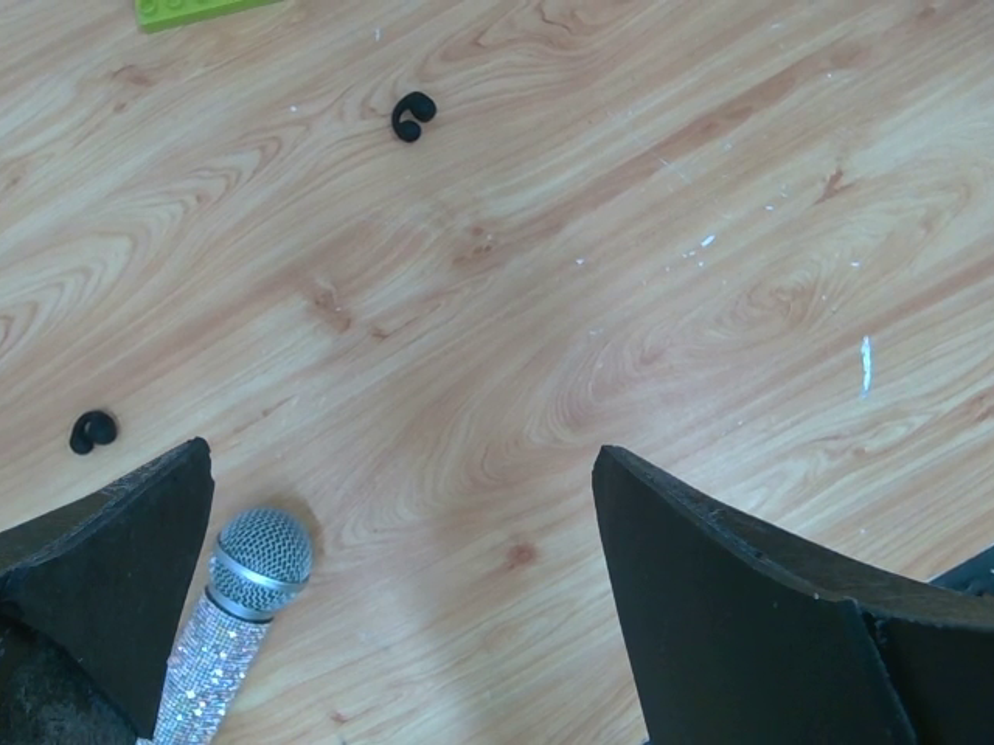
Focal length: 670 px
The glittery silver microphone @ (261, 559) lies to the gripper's left.
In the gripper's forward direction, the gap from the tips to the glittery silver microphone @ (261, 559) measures 5.3 cm.
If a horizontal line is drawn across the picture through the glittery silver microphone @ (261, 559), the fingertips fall above it.
